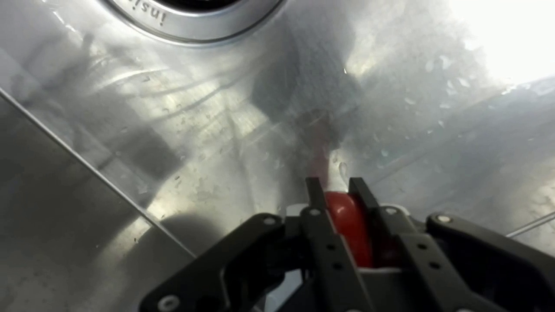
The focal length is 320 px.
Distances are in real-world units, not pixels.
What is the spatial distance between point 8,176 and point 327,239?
21.6 cm

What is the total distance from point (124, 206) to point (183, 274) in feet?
0.487

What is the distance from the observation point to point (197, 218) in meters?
0.226

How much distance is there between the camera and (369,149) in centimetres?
20.1

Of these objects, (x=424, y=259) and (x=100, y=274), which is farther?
(x=100, y=274)

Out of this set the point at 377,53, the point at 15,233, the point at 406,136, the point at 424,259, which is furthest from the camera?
the point at 15,233

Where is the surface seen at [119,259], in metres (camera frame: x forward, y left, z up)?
(0.242, 0.121, -0.078)

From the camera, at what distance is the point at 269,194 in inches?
8.53

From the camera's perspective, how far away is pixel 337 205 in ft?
0.466

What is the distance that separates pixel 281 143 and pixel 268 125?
0.048 ft

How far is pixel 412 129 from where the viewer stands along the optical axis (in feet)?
0.638

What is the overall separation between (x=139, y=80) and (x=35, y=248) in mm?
160

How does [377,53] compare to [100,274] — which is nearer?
[377,53]

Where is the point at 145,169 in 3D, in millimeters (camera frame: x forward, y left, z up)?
(206, 87, -8)

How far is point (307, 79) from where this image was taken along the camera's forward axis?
18.0 cm

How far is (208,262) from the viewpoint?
0.322 ft

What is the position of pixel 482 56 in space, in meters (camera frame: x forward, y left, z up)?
(0.174, -0.111, 0.056)

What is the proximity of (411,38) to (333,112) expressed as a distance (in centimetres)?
5.6

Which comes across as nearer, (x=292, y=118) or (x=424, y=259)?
(x=424, y=259)

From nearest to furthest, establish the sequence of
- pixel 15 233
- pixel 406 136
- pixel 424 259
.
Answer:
pixel 424 259, pixel 406 136, pixel 15 233

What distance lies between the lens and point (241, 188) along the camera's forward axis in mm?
215

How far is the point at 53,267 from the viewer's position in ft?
0.804
